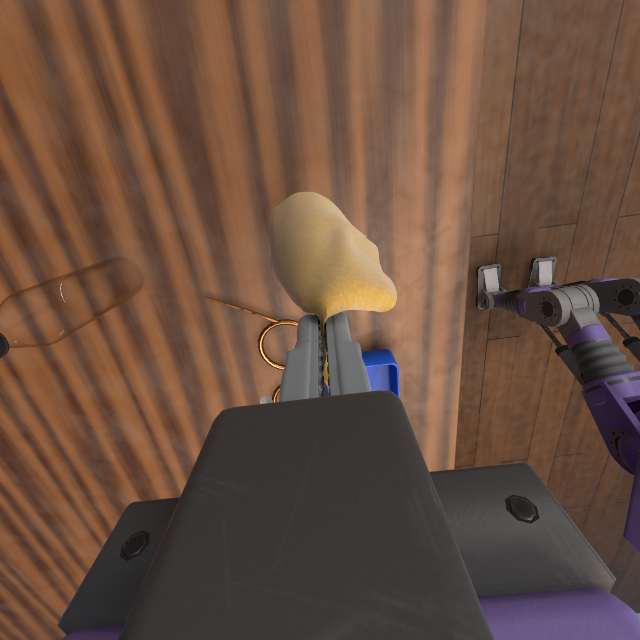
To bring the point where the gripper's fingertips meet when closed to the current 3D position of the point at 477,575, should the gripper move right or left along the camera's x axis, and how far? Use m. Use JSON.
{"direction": "right", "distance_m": 0.021}

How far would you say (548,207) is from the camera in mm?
1064

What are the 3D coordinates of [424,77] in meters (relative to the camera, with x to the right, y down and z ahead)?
(0.107, -0.249, 0.309)

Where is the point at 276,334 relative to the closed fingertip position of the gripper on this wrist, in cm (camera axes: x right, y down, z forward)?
(-6.4, 1.7, 26.0)

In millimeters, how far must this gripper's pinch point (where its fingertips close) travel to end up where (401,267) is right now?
256

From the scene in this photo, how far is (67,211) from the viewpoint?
1.173 feet

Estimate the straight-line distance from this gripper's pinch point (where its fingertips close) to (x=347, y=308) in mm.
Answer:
19

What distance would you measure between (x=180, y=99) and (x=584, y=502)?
2.536m

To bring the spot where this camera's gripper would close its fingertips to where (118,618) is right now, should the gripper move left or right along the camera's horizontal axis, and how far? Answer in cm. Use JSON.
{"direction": "left", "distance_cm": 3.2}

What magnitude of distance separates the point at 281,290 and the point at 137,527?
354 mm

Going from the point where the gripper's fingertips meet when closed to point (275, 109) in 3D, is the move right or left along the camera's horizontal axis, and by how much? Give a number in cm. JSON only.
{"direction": "left", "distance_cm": 4.9}

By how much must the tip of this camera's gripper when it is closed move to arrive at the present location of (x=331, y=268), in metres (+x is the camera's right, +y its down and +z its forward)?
(0.005, -0.033, 0.002)

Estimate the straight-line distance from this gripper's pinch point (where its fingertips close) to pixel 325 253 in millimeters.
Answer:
49

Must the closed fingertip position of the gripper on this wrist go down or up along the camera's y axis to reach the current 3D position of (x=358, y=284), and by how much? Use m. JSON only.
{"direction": "up", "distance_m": 0.023}

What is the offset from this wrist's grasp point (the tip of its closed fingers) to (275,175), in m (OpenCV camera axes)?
(-0.053, -0.169, 0.176)

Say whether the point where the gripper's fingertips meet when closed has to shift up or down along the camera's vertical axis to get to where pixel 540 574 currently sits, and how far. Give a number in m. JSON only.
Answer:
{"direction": "down", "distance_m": 0.032}

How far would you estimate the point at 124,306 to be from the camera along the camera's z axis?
0.408 meters

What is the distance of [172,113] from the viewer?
1.046 feet

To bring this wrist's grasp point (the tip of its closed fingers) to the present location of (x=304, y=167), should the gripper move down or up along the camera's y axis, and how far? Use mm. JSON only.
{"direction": "up", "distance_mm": 177}

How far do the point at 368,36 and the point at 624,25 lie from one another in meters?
1.151
